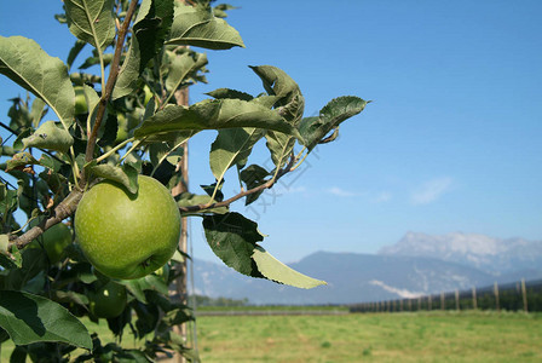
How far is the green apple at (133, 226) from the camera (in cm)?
50.6
